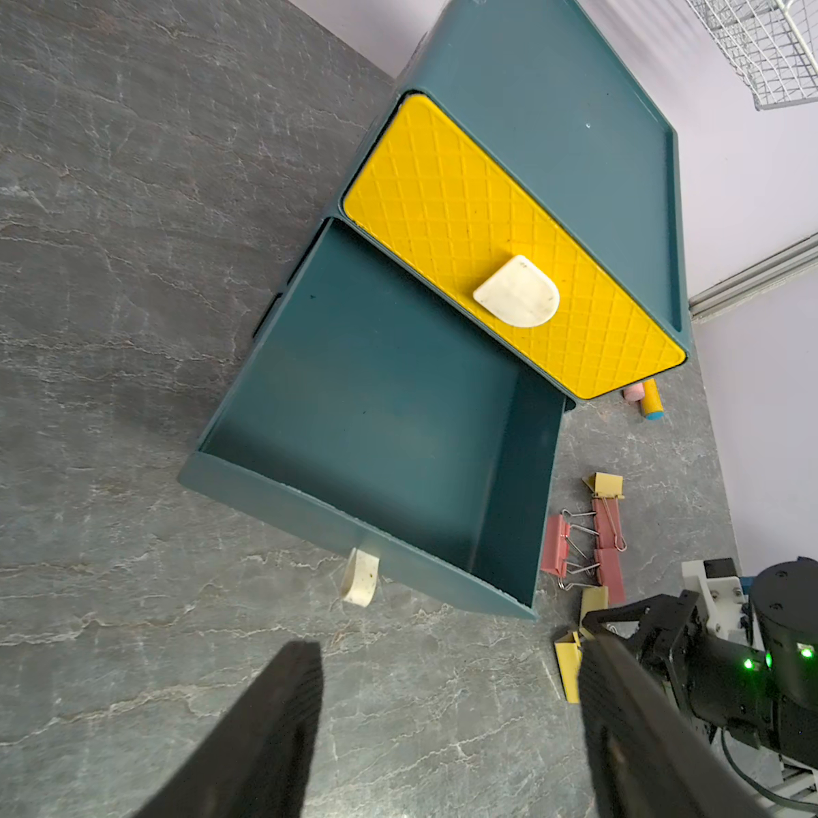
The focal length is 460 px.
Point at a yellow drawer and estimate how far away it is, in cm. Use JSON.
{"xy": [435, 200], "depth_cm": 20.1}
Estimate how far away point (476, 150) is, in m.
0.180
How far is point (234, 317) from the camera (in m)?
0.332
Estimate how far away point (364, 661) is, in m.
0.315
